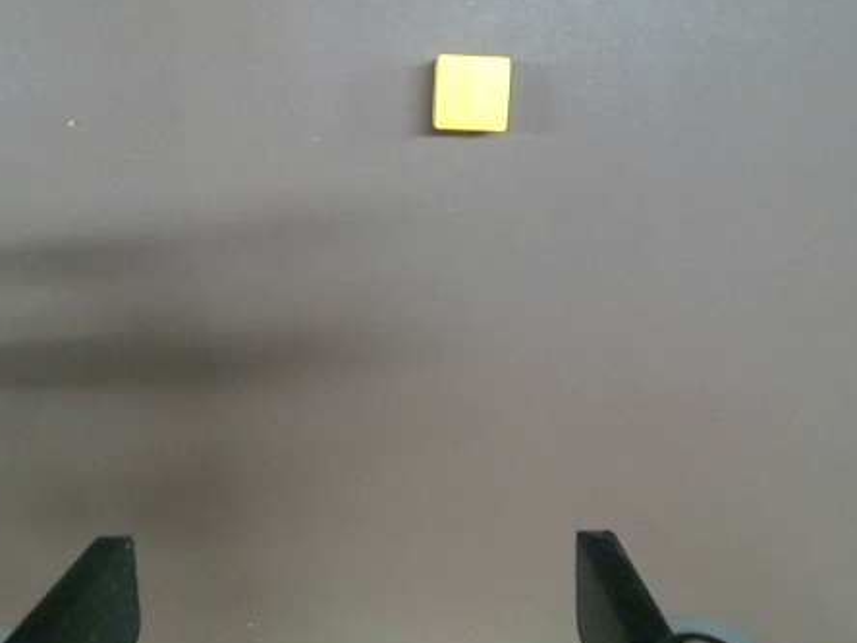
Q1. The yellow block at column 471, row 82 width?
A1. Around 5 centimetres.

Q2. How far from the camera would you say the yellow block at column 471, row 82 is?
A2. Around 51 centimetres.

